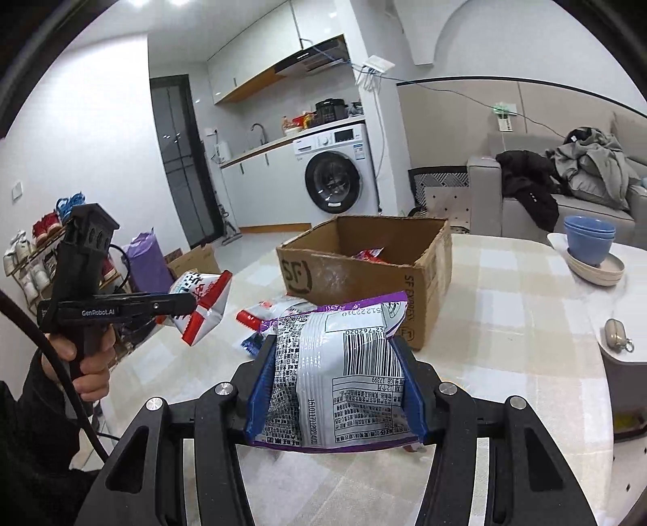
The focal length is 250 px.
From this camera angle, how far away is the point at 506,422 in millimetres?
55

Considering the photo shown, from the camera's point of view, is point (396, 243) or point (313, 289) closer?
point (313, 289)

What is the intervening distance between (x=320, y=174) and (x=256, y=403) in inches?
79.39

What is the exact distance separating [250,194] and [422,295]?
275.3 centimetres

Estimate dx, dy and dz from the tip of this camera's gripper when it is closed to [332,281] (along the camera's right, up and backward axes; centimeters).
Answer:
(-0.3, 3.5, -13.6)

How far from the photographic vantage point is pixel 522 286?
297 mm

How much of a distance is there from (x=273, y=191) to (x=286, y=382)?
252.2cm

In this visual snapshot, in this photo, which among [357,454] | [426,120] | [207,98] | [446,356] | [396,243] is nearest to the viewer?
[357,454]

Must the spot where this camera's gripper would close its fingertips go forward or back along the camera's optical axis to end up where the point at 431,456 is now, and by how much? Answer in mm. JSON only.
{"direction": "forward", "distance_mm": 21}

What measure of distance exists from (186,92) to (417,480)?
134.51 inches

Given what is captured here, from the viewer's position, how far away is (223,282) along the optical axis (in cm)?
25.3

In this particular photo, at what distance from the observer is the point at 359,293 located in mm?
250

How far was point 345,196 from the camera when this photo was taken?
1.79 meters

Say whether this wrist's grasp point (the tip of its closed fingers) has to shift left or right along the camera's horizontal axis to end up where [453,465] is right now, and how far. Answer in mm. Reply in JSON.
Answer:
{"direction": "right", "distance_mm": 28}

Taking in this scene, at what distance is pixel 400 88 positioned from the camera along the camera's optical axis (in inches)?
64.24

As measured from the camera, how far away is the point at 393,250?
1.248ft

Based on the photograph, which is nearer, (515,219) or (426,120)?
(515,219)

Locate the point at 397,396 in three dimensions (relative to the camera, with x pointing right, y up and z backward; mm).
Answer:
(24, -44, -86)

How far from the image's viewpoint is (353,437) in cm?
8.3

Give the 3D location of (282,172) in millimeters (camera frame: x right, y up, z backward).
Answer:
(-485, 1011, -2164)

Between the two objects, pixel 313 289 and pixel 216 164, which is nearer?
pixel 313 289

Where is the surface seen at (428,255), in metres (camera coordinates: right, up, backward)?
(0.087, 0.023, -0.220)

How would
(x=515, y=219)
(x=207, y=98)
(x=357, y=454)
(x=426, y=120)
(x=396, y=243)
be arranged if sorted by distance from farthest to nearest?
(x=207, y=98)
(x=426, y=120)
(x=515, y=219)
(x=396, y=243)
(x=357, y=454)

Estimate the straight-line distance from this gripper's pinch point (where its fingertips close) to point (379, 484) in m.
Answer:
0.12

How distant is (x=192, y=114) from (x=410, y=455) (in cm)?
328.9

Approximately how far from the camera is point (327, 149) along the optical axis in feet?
5.61

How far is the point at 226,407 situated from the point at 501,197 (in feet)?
4.72
